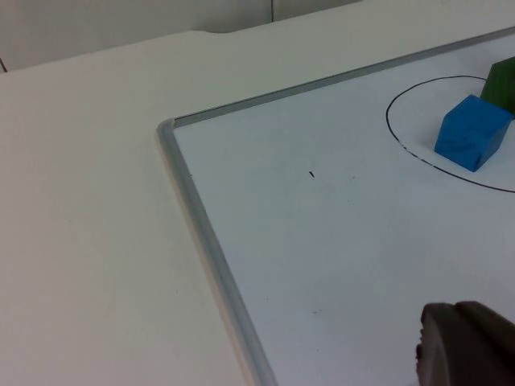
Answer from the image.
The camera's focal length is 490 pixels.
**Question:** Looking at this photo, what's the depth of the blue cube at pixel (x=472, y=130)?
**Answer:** About 49.6 centimeters

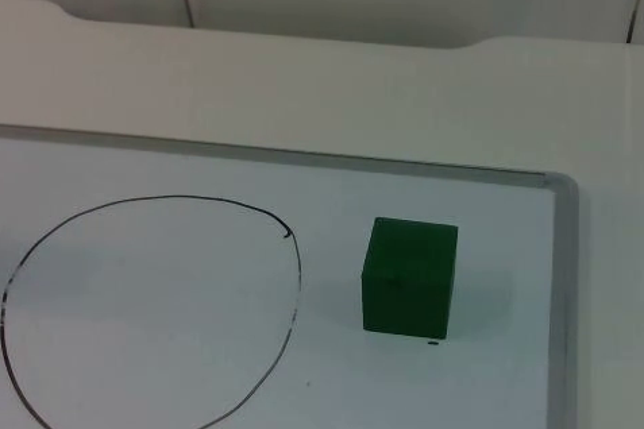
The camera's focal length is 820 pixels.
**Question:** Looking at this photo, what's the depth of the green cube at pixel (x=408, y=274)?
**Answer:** About 44.7 centimeters

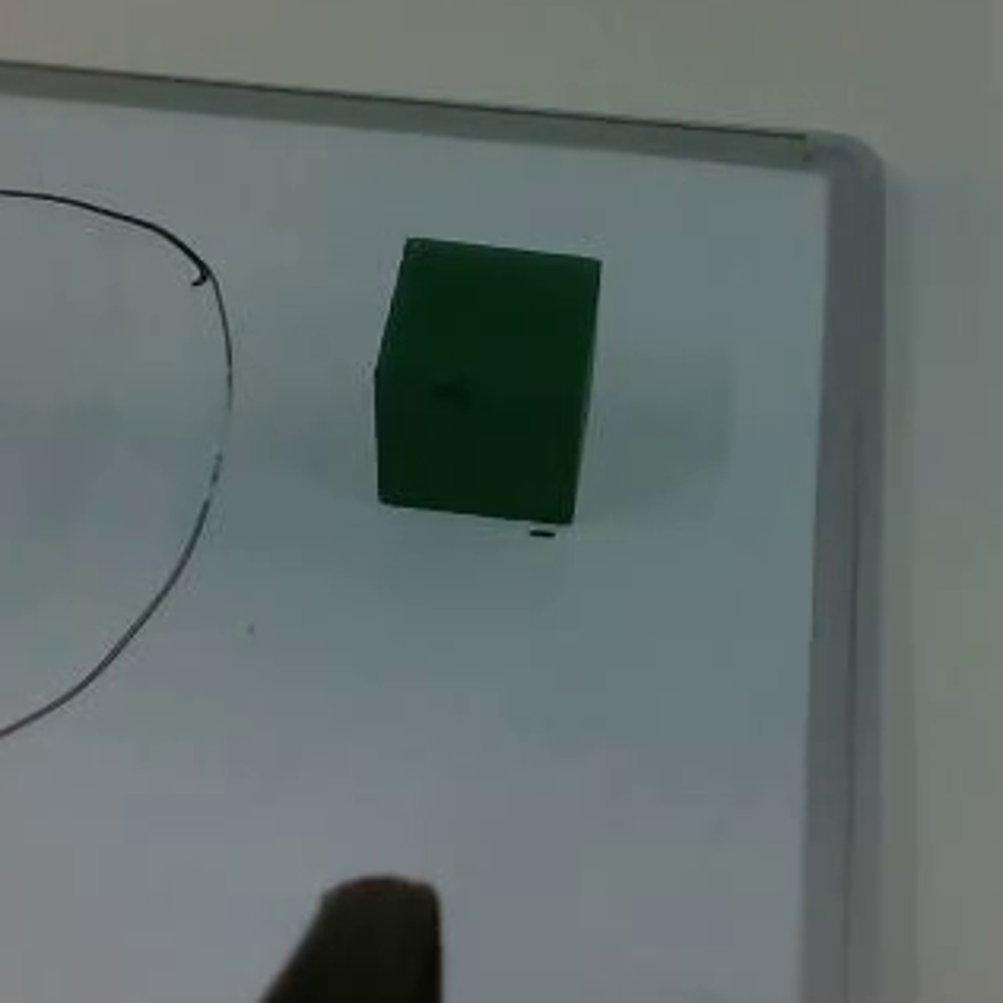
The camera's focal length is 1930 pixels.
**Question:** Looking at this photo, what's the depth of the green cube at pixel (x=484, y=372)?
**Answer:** About 44.7 centimeters

